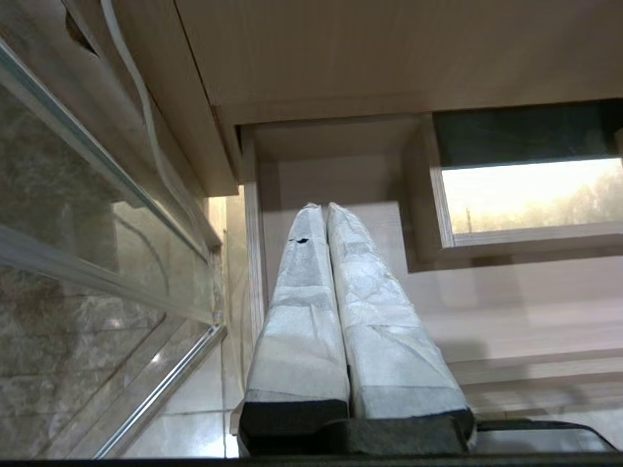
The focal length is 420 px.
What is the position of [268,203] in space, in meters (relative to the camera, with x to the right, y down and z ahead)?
(-0.072, -0.048, 0.689)

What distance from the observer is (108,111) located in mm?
376

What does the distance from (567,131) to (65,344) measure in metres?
1.042

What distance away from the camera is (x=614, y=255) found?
71.7 cm

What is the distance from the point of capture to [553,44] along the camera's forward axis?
45.0 centimetres

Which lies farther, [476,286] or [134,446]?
[134,446]

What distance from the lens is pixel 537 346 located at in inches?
26.50

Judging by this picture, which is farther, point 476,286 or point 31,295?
point 31,295

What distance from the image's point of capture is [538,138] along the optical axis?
77.8 centimetres

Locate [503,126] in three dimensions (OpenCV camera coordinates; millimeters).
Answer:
(343, -192, 779)

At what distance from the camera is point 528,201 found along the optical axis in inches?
29.26

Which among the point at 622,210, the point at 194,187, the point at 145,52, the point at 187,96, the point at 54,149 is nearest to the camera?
the point at 54,149

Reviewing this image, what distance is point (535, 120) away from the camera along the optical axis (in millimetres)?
787

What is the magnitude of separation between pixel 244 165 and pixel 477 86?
30.9cm

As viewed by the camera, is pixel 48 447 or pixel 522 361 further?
pixel 48 447

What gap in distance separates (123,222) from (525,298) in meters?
0.605

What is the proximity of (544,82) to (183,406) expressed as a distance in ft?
2.661

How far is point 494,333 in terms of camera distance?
0.671m

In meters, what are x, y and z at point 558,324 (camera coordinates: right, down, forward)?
(0.386, 0.144, 0.683)

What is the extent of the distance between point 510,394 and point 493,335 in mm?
203

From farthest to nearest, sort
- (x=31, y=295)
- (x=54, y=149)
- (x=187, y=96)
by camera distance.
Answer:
(x=31, y=295), (x=187, y=96), (x=54, y=149)

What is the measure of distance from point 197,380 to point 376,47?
2.316 ft

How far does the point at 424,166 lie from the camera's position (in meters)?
0.616
